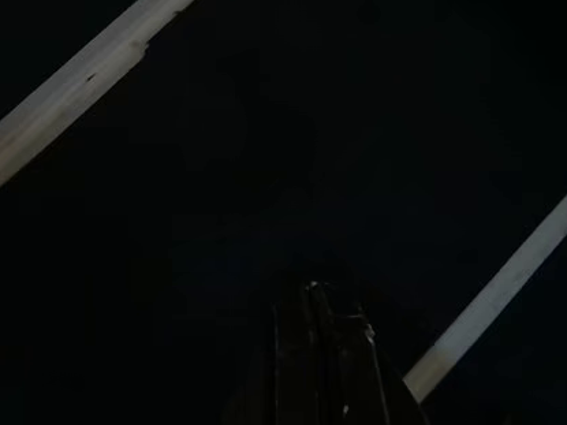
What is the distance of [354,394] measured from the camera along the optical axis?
3.07 inches

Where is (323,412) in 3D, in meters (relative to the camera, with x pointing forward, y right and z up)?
(0.075, 0.005, -0.027)

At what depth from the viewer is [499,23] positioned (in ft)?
2.751

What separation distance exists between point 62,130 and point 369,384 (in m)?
0.717

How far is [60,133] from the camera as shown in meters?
0.717

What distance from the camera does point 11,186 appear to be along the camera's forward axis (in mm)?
691

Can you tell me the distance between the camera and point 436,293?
67.7 cm

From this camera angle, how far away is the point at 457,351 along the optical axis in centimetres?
65.5

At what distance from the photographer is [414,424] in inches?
3.07

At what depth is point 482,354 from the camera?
2.154 feet

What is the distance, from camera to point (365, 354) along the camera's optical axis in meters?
0.086

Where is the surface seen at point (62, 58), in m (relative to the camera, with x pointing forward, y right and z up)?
(0.754, -0.300, 0.210)

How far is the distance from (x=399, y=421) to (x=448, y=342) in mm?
620

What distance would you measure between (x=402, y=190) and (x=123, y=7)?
46.1 centimetres

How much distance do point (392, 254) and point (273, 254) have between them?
146 millimetres

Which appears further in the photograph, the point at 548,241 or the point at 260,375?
the point at 548,241

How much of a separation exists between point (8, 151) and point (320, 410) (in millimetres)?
730

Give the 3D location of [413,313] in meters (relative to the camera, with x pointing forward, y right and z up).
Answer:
(0.668, 0.154, -0.120)

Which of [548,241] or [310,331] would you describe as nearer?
[310,331]

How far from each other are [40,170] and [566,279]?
66.7 cm
